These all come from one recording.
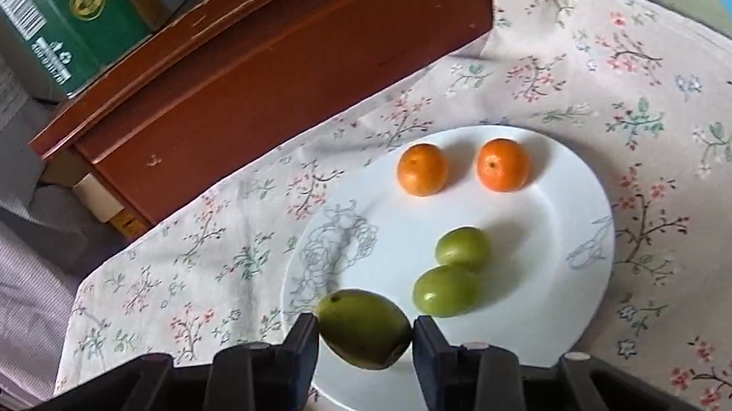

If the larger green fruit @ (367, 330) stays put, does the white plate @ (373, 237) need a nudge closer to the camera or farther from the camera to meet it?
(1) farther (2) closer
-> 2
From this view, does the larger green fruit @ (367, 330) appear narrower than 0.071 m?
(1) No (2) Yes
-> 2
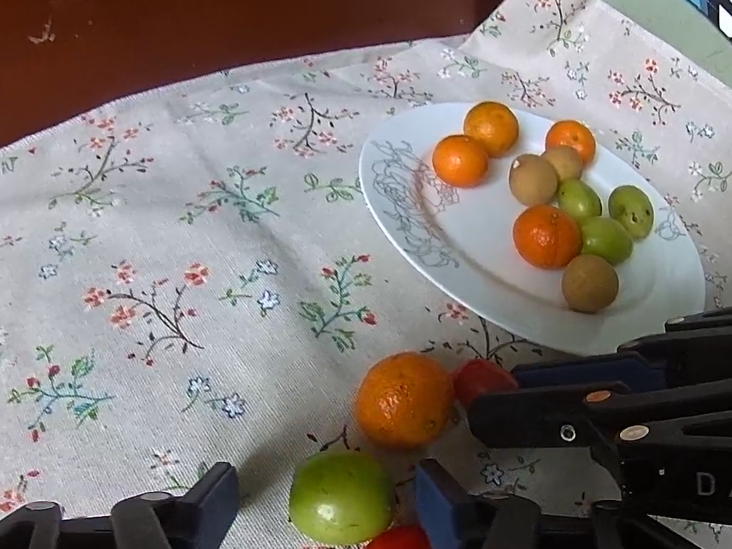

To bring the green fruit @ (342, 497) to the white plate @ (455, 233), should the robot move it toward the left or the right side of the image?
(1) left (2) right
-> 2
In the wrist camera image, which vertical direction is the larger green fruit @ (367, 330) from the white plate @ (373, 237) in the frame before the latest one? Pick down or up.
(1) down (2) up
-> 1
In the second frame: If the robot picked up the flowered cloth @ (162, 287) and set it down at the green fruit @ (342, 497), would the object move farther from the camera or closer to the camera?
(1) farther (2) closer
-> 2
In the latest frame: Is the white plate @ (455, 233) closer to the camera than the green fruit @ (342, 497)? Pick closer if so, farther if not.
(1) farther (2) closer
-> 1
